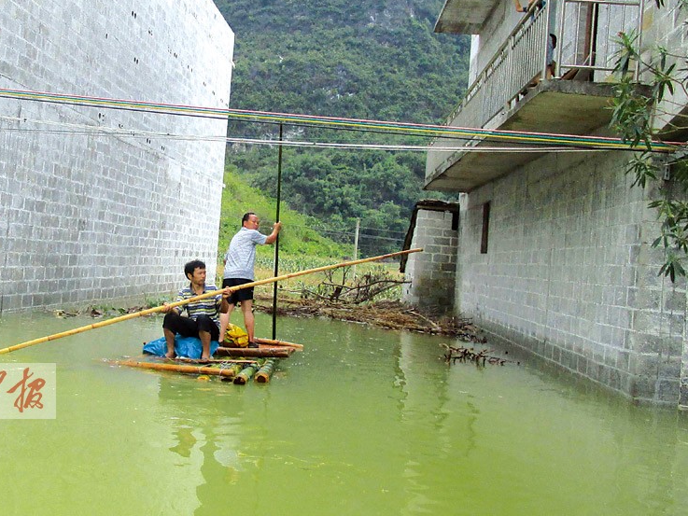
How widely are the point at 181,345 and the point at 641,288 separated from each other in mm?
4655

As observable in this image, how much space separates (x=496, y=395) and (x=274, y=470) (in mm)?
3732

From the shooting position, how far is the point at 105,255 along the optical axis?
14071 mm

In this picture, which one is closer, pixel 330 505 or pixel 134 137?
pixel 330 505

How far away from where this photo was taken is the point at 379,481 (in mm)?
4380

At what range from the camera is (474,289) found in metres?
15.3

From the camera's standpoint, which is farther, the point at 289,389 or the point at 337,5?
the point at 337,5

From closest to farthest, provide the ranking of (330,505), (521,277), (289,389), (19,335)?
(330,505)
(289,389)
(19,335)
(521,277)

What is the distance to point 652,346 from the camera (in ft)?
24.6

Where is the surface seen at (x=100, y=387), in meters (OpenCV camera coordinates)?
(-2.03, 1.08, 6.26)

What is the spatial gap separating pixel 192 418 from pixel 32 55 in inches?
290

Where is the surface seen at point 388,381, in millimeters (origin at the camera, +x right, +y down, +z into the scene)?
(466, 1287, 7974)

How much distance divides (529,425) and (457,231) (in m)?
11.9

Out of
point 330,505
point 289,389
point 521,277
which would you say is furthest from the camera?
point 521,277

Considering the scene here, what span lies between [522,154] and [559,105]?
303cm

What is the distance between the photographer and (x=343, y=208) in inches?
1635

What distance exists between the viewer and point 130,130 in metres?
14.5

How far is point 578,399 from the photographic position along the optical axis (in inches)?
301

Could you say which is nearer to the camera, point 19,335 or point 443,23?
point 19,335

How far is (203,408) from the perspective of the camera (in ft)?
19.2

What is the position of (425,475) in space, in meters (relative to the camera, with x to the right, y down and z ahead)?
(0.48, 1.30, 4.58)

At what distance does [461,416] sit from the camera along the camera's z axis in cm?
638

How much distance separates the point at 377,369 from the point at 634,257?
302 cm
